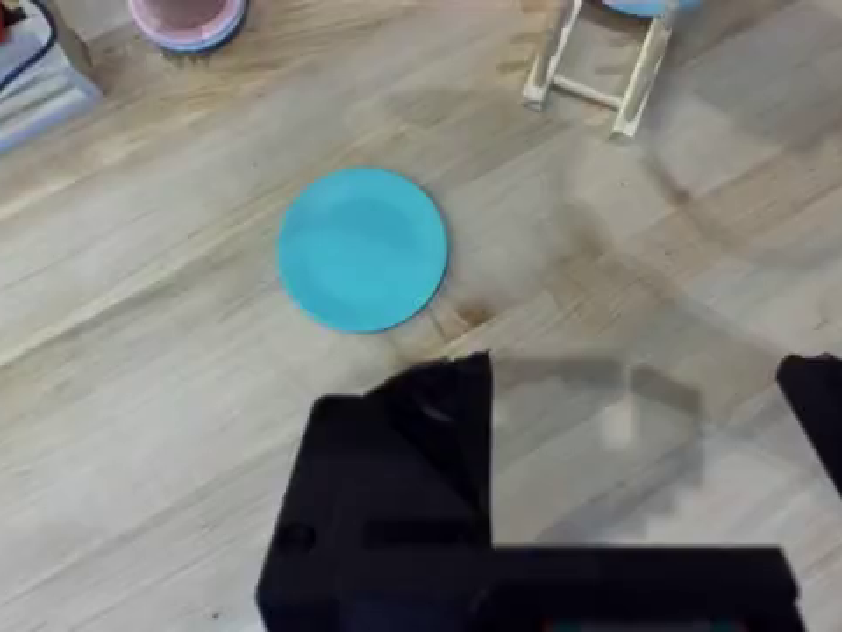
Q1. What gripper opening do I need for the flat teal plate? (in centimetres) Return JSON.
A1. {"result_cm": 11.7}

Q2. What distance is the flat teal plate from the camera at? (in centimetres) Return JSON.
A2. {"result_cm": 43.7}

